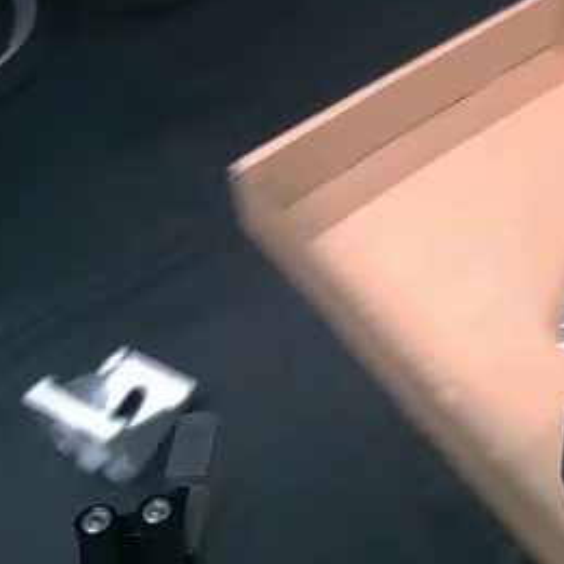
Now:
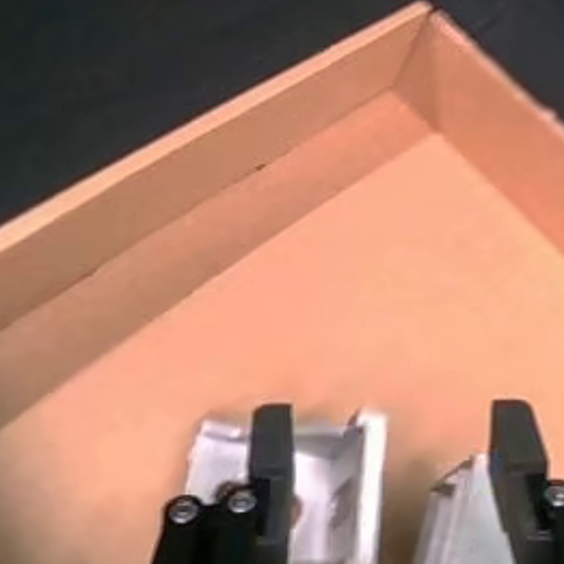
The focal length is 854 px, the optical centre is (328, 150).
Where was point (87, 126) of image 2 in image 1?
[354, 83]
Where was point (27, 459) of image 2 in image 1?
[335, 250]
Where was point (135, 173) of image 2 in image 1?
[383, 89]
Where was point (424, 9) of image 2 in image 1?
out of view
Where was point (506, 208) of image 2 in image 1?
out of view
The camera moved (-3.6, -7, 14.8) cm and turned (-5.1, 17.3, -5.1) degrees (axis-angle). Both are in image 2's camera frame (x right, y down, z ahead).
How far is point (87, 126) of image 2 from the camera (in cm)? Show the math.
In image 1: (354, 83)
Lens distortion: small
Without the rotation = (354, 83) rotated by (5.1, -17.3, 5.1) degrees = (99, -8)
Shift in y = -8 - 126 = -134 px
Pixels from centre = -8 - 150 = -158 px
Depth = (focal length * move down - pixels from centre * move ahead) / shift = (854 * (-7) - (-158) * 14.8) / (-134) = (-5978 - (-2338.4)) / (-134) = -3639.6 / (-134) = 27.2 cm
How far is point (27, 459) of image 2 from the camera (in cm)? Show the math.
In image 1: (335, 250)
Lens distortion: small
Without the rotation = (335, 250) rotated by (5.1, -17.3, 5.1) degrees = (65, 164)
Shift in y = 164 - 459 = -295 px
Pixels from centre = 164 - 150 = 14 px
Depth = (focal length * move down - pixels from centre * move ahead) / shift = (854 * (-7) - 14 * 14.8) / (-295) = (-5978 - 207.2) / (-295) = -6185.2 / (-295) = 21.0 cm
